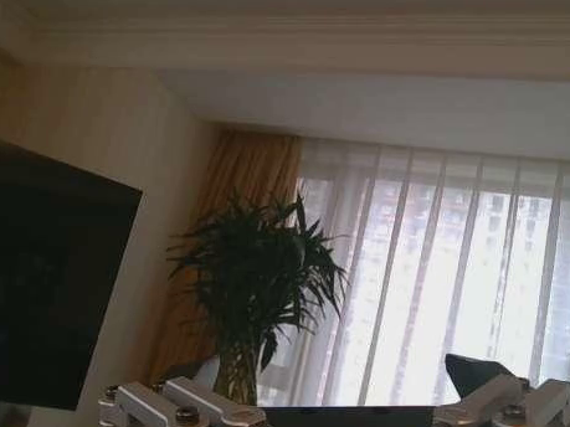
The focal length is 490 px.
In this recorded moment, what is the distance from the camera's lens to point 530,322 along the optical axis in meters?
2.229

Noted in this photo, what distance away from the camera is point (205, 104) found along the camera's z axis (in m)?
2.611

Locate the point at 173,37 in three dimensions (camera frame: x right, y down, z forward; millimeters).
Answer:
(-500, -789, 2293)

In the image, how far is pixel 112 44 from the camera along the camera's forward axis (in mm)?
2418

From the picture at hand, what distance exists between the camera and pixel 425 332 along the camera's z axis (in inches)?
93.05

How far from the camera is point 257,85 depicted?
7.383 feet

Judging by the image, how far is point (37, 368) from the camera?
6.005ft

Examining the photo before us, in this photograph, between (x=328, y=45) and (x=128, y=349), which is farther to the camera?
(x=128, y=349)

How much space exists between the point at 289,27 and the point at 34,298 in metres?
1.470

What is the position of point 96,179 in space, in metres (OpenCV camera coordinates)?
(-0.758, -0.135, 2.021)

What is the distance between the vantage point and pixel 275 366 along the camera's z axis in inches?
101.39

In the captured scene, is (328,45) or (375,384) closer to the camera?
(328,45)

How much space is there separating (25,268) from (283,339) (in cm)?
131.9

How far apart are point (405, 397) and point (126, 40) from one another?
7.067ft

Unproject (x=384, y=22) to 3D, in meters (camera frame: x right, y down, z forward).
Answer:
(0.387, -0.736, 1.932)

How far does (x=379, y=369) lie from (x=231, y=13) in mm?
1788

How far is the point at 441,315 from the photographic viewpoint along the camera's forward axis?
2363 millimetres

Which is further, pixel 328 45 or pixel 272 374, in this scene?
pixel 272 374

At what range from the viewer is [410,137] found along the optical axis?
8.039ft

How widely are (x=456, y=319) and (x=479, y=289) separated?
0.189 m

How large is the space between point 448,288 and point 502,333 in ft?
1.072
